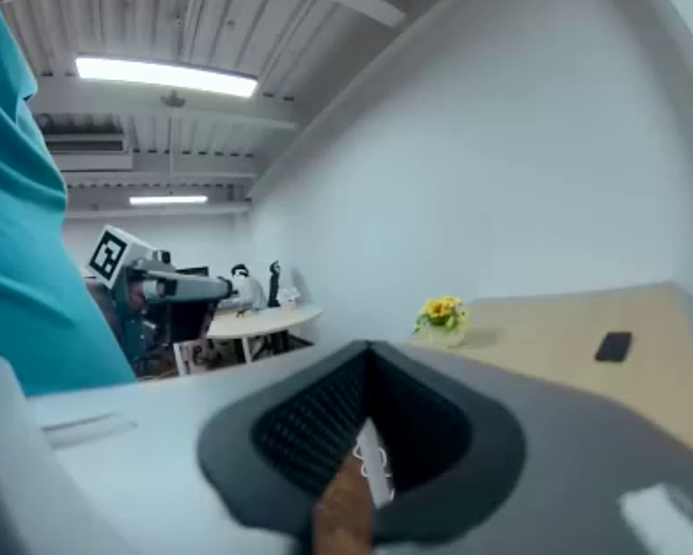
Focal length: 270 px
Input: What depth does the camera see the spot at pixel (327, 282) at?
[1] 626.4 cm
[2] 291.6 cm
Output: 2
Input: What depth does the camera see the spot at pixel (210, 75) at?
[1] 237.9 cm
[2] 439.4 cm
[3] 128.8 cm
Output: 3
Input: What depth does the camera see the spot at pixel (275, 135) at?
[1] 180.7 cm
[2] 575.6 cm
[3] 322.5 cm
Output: 3
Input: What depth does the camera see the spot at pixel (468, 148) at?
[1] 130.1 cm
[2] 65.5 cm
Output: 1
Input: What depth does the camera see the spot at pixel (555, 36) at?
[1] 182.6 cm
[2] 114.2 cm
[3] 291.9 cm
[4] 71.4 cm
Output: 4
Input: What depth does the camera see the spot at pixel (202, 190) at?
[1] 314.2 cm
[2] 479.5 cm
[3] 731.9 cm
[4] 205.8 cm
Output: 2
